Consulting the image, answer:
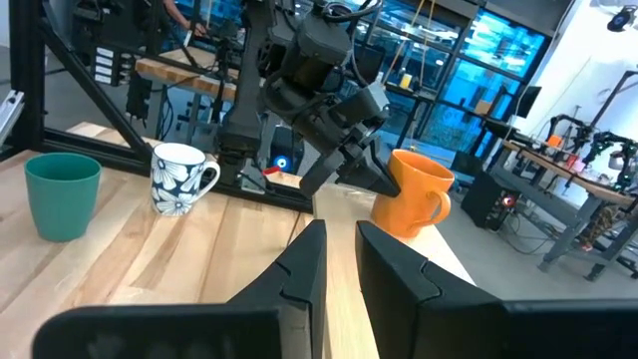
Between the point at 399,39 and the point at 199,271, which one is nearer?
the point at 199,271

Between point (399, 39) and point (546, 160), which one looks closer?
point (546, 160)

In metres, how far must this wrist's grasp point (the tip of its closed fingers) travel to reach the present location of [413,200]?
0.336

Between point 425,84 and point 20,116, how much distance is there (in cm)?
491.6

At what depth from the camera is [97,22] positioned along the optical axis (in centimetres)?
154.5

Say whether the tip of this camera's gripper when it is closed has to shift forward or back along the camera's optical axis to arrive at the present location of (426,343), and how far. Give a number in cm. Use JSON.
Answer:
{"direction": "back", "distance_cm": 5.0}

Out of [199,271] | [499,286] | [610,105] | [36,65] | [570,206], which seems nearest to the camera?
[199,271]

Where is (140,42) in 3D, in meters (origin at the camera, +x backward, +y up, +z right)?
(-1.653, 0.693, -0.913)

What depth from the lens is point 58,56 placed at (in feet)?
1.780

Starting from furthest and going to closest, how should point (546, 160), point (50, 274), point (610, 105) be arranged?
point (610, 105) → point (546, 160) → point (50, 274)

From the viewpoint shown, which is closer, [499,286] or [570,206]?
[499,286]

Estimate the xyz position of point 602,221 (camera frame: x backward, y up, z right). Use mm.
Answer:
(-2873, -400, 2550)

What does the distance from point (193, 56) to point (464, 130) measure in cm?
416.8

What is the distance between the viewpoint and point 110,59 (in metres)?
1.551

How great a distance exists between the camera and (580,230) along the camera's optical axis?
2.797 m

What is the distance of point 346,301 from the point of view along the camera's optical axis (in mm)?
293

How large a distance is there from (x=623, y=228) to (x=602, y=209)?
0.528 m

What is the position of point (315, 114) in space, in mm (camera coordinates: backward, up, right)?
(-398, 77, -3)

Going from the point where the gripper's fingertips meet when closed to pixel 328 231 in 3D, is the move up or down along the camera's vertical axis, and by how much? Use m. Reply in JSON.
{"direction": "down", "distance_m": 0.047}

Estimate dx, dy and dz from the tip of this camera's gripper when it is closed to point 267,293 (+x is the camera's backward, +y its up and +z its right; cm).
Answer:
(4.9, -0.3, -2.0)

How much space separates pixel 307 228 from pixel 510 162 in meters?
4.234

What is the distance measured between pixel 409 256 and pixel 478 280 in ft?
8.856

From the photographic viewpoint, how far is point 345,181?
1.375 ft

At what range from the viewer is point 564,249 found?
2838 millimetres

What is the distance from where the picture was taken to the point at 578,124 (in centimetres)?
340.4

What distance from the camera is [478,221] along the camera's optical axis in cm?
339.7

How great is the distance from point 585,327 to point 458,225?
3494 millimetres
